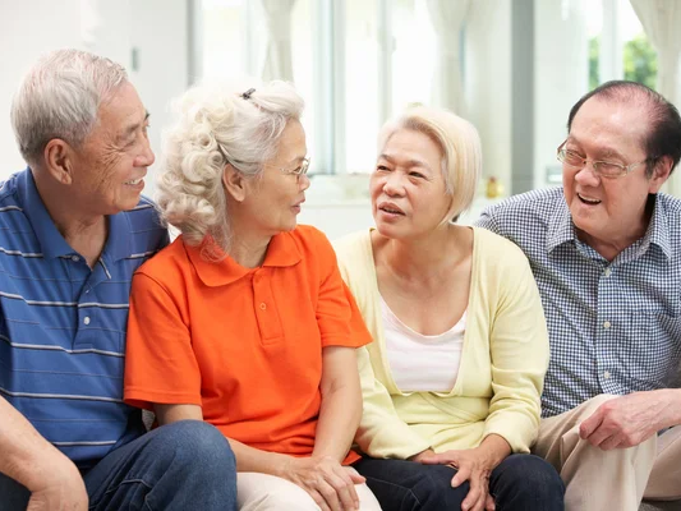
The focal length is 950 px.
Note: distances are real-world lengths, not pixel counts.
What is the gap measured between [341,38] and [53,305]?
5.61 metres

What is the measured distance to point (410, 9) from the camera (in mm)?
7222

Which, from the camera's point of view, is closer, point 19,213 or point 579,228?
point 19,213

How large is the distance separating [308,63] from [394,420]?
5356 millimetres

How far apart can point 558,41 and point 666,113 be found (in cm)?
529

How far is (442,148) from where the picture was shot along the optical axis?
219 centimetres

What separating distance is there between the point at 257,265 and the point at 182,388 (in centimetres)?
33

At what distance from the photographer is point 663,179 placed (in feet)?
7.87

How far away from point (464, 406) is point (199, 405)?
2.13ft

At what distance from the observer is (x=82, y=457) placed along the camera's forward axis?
1.80 m

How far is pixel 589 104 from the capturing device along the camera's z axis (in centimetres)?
236

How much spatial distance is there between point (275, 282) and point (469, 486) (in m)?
0.59

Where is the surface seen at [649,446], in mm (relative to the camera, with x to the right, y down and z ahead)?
(673, 416, 2062)

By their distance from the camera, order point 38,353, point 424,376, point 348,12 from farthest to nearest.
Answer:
point 348,12 > point 424,376 > point 38,353

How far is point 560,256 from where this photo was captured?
2.37m

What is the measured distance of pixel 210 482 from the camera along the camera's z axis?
1.64 m

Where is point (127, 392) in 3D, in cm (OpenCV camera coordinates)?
(-41, 26, 182)

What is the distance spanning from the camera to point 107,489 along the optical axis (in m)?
1.72

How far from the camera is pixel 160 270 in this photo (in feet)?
6.23

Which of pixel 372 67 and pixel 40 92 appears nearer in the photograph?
pixel 40 92

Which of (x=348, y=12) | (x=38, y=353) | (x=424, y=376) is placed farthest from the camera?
(x=348, y=12)

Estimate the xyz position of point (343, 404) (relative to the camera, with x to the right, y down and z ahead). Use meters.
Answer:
(0.01, 0.31, 1.97)

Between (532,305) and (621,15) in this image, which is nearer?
(532,305)
